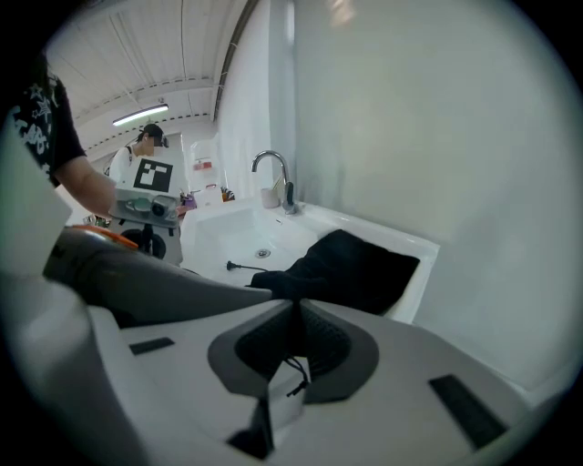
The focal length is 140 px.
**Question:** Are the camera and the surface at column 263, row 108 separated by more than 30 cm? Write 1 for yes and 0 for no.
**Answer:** 1

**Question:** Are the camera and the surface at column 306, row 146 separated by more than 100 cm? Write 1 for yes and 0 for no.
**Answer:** 0

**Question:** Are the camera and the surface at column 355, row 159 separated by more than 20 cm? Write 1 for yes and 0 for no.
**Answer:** 1

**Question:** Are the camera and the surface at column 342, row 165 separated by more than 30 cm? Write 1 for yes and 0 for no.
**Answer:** 1

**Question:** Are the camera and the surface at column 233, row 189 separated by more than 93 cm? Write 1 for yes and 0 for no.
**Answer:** 1

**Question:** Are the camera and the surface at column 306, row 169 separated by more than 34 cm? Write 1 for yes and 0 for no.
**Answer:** 1

